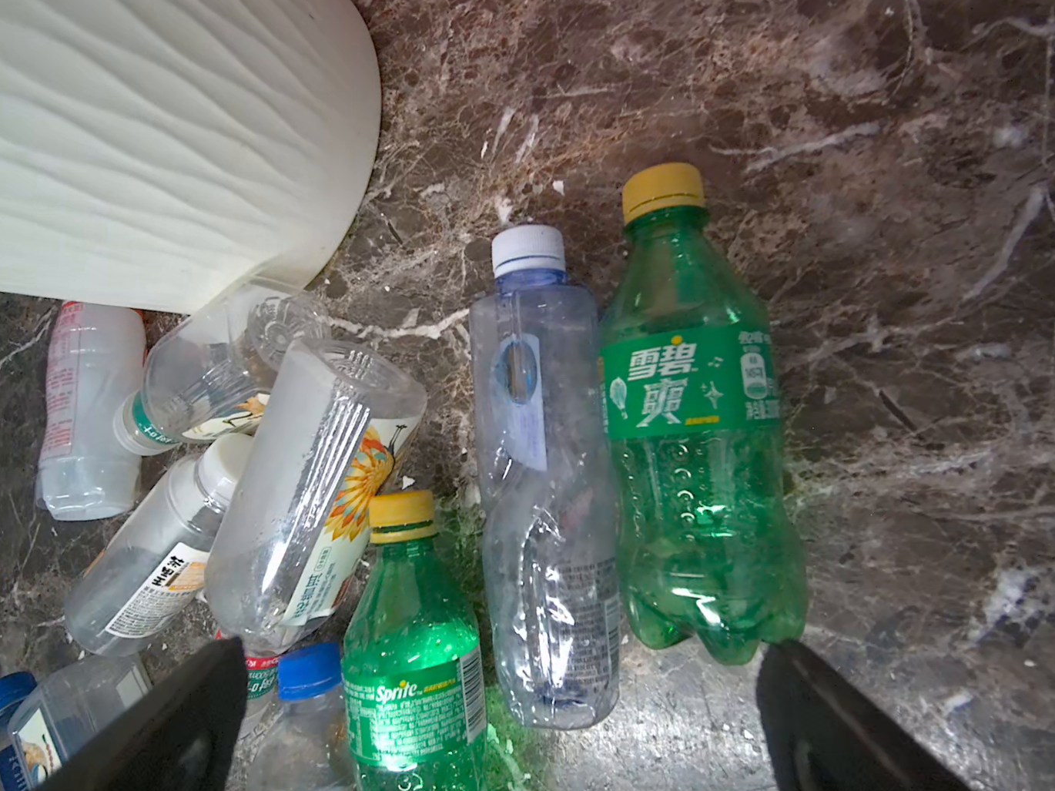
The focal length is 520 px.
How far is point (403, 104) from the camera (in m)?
0.305
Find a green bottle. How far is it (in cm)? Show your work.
Pixel: (713, 575)
Opposite edges: (608, 426), (780, 403)
Size in the image = sqrt((780 - 608)^2 + (426 - 403)^2) = 174 px
Actual size: about 5.7 cm
Depth = focal length * actual size / size in the image = 520 * 5.7 / 174 = 17.0 cm
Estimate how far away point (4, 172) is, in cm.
17.5
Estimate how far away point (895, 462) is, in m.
0.193
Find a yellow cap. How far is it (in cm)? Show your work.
Pixel: (661, 187)
Opposite edges: (622, 198), (701, 181)
Size in the image = sqrt((701 - 622)^2 + (198 - 181)^2) = 81 px
Actual size: about 2.9 cm
Depth = focal length * actual size / size in the image = 520 * 2.9 / 81 = 18.6 cm
